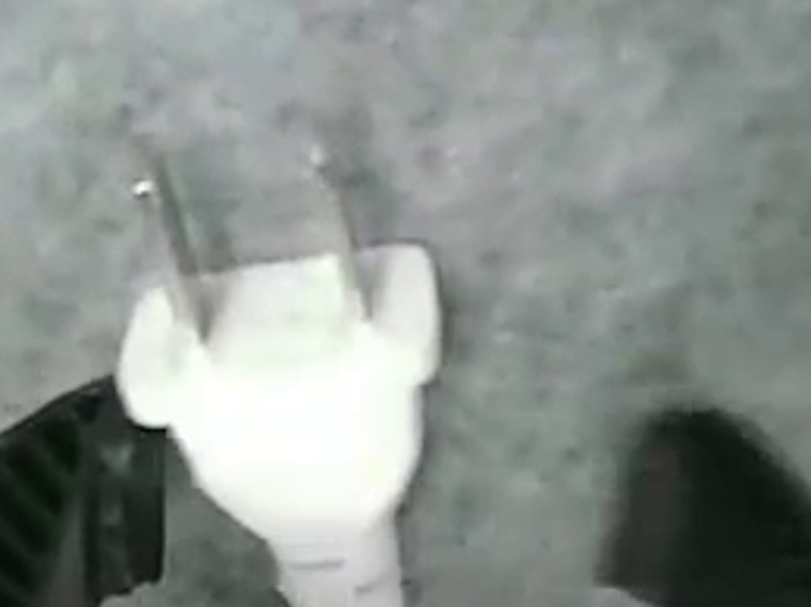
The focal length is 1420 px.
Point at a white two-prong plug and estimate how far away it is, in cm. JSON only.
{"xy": [286, 373], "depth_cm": 11.6}
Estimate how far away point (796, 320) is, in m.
0.126
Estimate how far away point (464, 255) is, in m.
0.122
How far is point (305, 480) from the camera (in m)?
0.117
